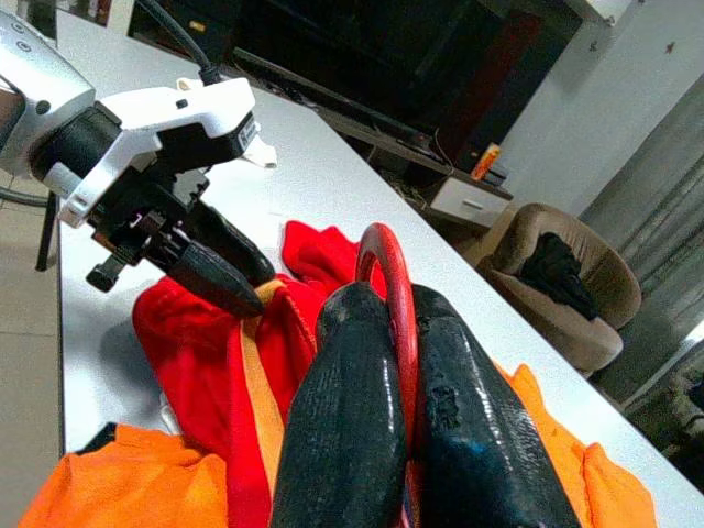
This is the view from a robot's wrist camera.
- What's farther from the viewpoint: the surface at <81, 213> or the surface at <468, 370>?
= surface at <81, 213>
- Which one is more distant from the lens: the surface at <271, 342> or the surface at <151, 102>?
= surface at <271, 342>
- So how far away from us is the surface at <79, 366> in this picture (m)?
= 0.303
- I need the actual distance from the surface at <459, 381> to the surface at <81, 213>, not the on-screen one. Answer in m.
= 0.210
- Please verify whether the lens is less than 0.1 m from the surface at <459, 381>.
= Yep.
